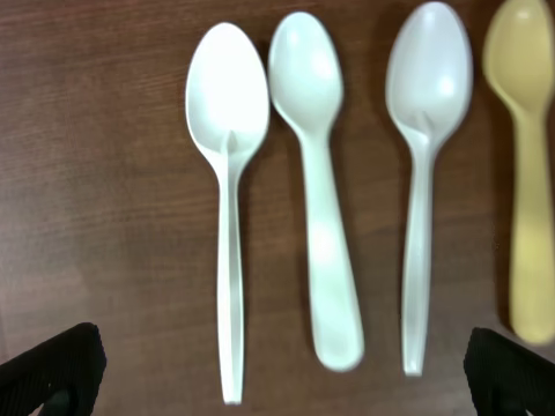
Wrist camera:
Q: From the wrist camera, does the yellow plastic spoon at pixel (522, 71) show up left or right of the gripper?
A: Right
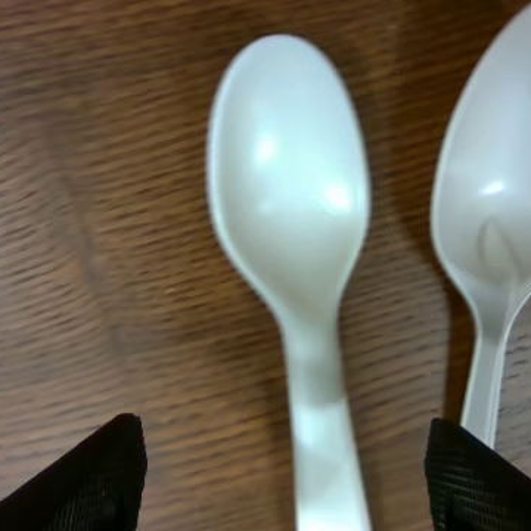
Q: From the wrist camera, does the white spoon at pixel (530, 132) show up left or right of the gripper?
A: Right
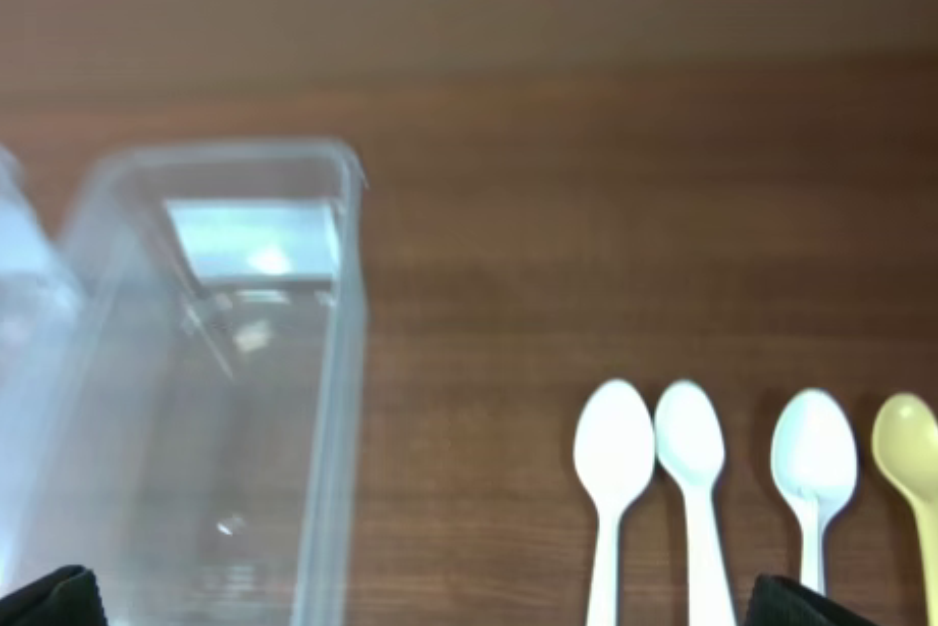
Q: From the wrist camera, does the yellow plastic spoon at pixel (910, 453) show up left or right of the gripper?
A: Right
